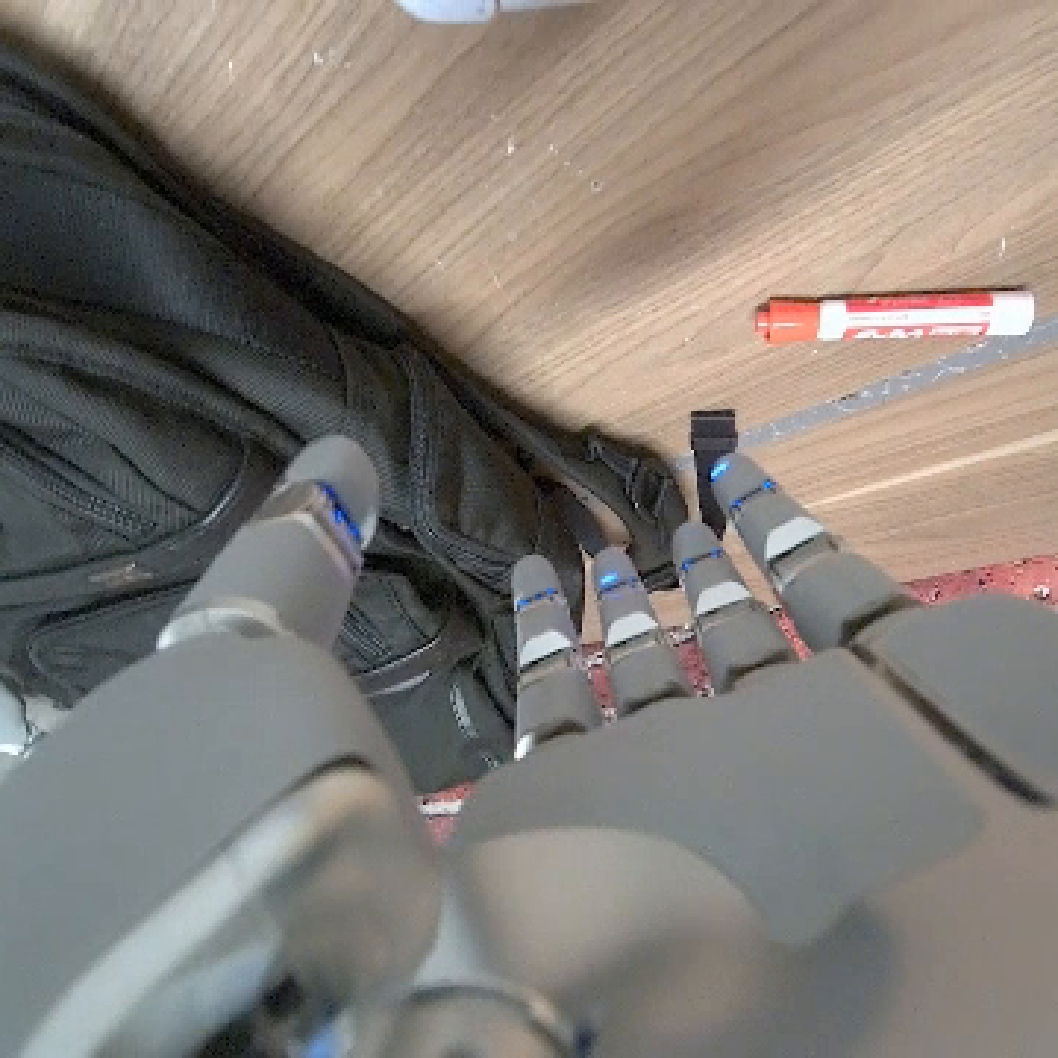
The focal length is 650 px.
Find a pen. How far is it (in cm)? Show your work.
Position in the image: (891, 312)
Edges: (753, 321), (1035, 311)
Size in pixels = sqrt((1035 - 753)^2 + (321 - 311)^2) = 282 px
Actual size: about 12.5 cm
Depth = focal length * actual size / size in pixels = 650 * 12.5 / 282 = 28.8 cm
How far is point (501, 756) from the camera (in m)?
0.434
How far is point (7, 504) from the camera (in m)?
0.246
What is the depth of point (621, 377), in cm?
37.4
